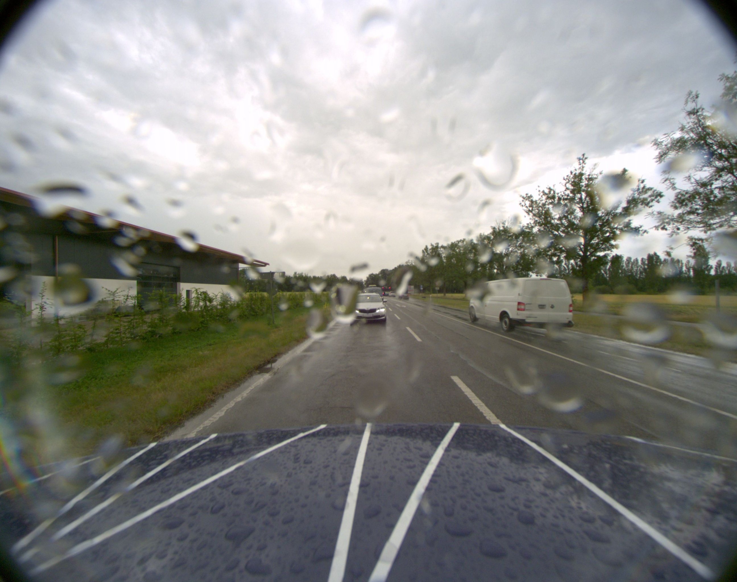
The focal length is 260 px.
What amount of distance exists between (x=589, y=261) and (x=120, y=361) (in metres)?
30.4

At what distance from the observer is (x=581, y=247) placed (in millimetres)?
20838

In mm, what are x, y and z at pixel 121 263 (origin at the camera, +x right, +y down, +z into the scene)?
(-23540, -2910, 24520)

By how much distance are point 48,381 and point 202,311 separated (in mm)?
5926

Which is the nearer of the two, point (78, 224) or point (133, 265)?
point (78, 224)

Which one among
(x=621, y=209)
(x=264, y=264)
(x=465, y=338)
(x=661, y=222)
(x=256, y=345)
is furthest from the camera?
(x=264, y=264)

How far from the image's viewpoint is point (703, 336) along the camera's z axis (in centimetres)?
939

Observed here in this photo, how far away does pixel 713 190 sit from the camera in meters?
13.6

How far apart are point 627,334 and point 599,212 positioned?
18.5m

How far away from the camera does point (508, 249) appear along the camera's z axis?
34677mm

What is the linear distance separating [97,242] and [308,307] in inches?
739

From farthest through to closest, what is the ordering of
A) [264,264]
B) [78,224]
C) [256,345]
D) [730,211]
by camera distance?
1. [264,264]
2. [78,224]
3. [730,211]
4. [256,345]

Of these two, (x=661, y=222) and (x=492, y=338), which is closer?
(x=492, y=338)

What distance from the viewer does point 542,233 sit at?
26684 mm

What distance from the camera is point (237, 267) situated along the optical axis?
4593 centimetres

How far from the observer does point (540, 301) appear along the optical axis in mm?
7375

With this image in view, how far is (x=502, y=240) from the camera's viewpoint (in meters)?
31.8

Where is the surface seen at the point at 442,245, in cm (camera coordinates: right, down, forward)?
(1798, -1211, 6417)

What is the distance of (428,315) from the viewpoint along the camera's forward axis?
1627 centimetres

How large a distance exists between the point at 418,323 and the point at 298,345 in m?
6.48

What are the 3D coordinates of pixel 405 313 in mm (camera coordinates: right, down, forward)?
(2463, 1325, 18042)

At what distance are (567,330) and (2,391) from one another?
41.2 feet

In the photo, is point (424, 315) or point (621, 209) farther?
point (621, 209)
